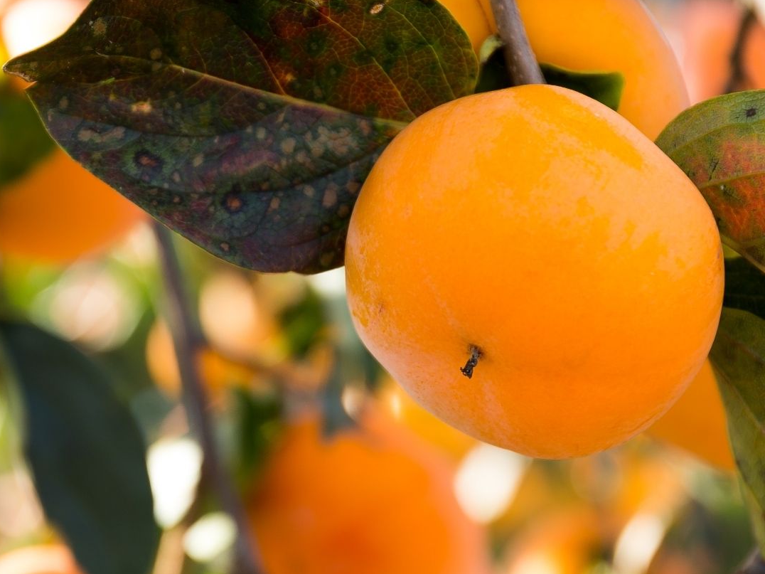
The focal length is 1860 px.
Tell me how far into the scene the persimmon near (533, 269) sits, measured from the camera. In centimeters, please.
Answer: approximately 31.0 centimeters
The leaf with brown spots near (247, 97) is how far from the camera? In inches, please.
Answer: approximately 13.6 inches
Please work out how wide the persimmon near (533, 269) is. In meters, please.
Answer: approximately 0.065 meters
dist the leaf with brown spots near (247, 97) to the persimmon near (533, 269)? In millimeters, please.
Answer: approximately 70 millimeters
